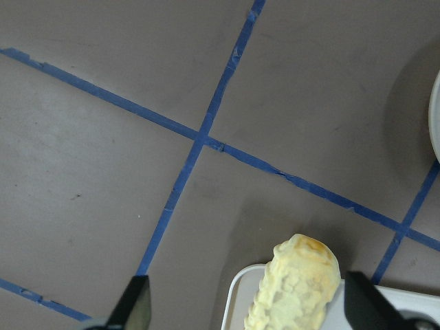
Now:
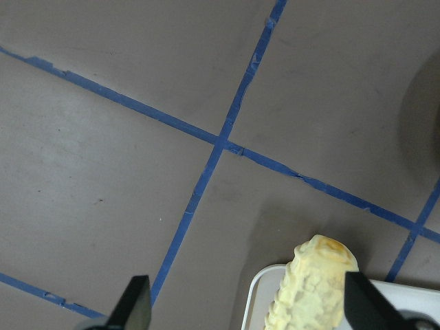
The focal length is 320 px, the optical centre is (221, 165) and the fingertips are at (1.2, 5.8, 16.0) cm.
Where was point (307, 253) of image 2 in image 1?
[286, 252]
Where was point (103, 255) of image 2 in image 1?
[80, 252]
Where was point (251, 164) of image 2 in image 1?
[232, 161]
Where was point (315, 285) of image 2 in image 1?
[293, 286]
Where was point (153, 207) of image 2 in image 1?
[132, 203]
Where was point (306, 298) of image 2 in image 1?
[284, 299]
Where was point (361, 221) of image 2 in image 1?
[344, 221]
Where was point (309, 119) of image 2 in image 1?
[291, 115]
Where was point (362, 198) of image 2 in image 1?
[346, 197]
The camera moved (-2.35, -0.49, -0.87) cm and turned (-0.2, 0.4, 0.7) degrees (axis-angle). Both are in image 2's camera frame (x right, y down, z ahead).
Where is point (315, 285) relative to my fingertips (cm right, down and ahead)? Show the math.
In image 1: (293, 286)
Lens distortion: small
Without the rotation = (293, 286) rotated by (0.2, -0.4, -0.7) degrees = (292, 284)
Disparity in x = 292 − 315 = -23 px
Pixels from centre = 292 − 221 = 71 px
Depth = (focal length × move right − pixels from centre × move ahead) / disparity = (320 × (-2.35) − 71 × (-0.87)) / (-23) = (-752 − (-61.77)) / (-23) = -690.23 / (-23) = 30.0 cm
Right of the camera = (x − centre x) × depth / focal length = (315 − 221) × 30.0 / 320 = 8.8 cm
Down from the camera = (y − centre y) × depth / focal length = (285 − 165) × 30.0 / 320 = 11.2 cm
Offset = (right, down, depth) − fingertips = (8.8, 11.2, 30.0) − (1.2, 5.8, 16.0) = (7.6, 5.4, 14.0) cm
Between the fingers? no
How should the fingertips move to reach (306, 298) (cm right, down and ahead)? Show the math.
In image 1: (284, 299)
Lens distortion: small
Without the rotation = (284, 299) rotated by (0.2, -0.4, -0.7) degrees = (283, 297)
Disparity in x = 283 − 306 = -23 px
Pixels from centre = 283 − 221 = 62 px
Depth = (focal length × move right − pixels from centre × move ahead) / disparity = (320 × (-2.35) − 62 × (-0.87)) / (-23) = (-752 − (-53.94)) / (-23) = -698.06 / (-23) = 30.4 cm
Right of the camera = (x − centre x) × depth / focal length = (306 − 221) × 30.4 / 320 = 8.1 cm
Down from the camera = (y − centre y) × depth / focal length = (298 − 165) × 30.4 / 320 = 12.6 cm
Offset = (right, down, depth) − fingertips = (8.1, 12.6, 30.4) − (1.2, 5.8, 16.0) = (6.9, 6.8, 14.4) cm
Between the fingers? no
